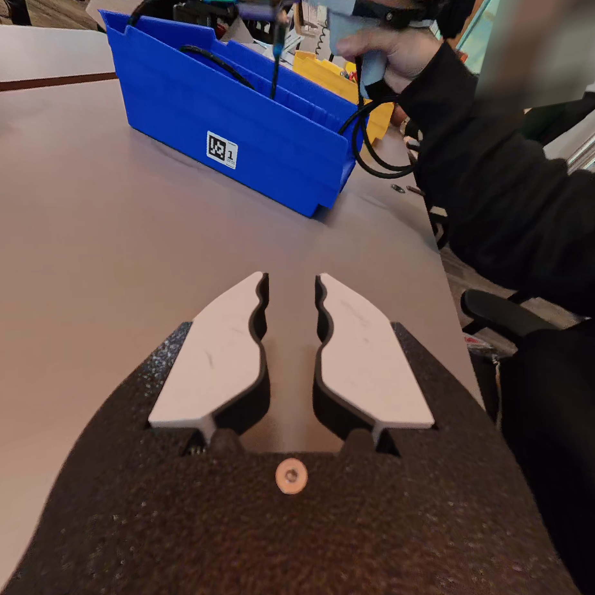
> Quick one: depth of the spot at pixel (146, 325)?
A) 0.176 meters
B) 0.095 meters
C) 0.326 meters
A
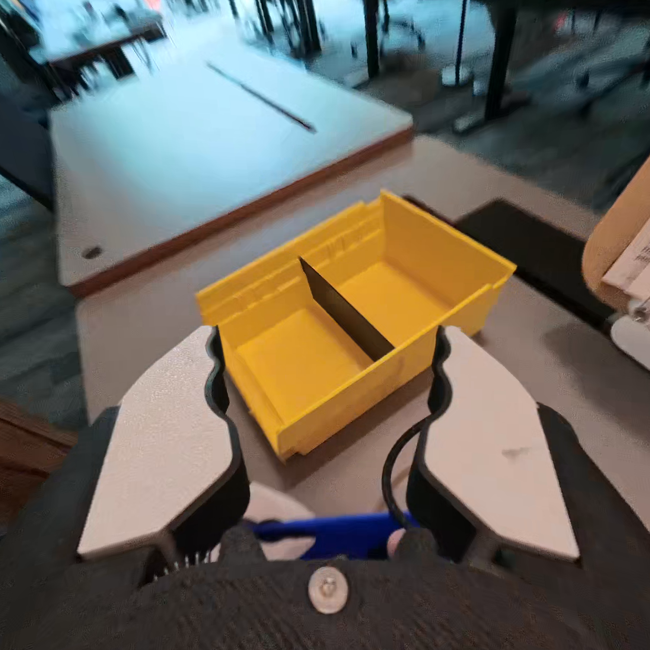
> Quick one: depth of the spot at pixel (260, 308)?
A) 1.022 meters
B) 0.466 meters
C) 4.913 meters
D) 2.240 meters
B
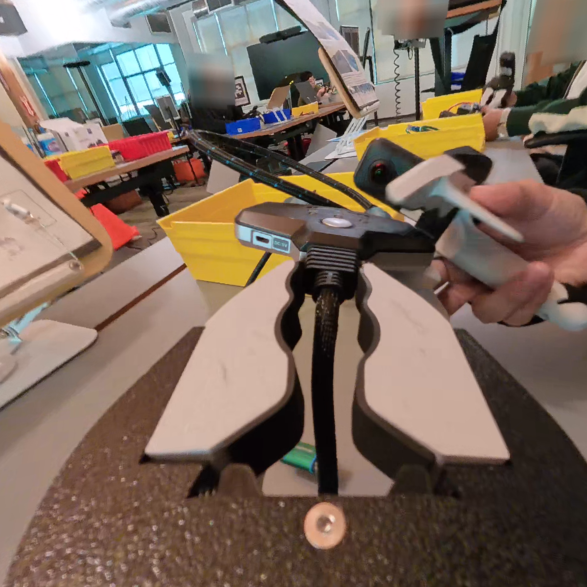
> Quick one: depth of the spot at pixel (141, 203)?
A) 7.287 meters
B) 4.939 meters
B
